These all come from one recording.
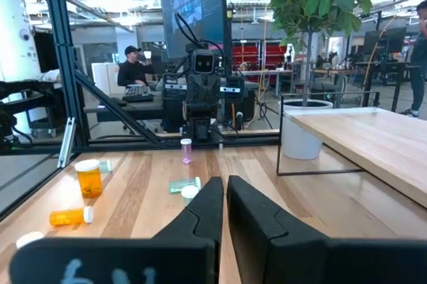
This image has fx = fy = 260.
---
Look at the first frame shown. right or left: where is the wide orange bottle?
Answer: Left.
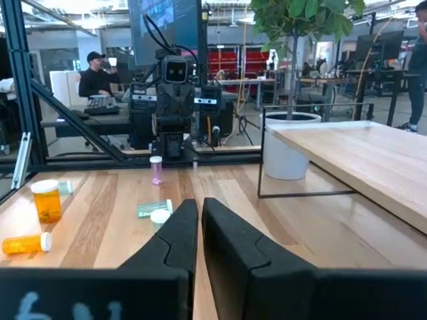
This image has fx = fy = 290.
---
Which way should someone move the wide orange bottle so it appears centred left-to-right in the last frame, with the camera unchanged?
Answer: Right.
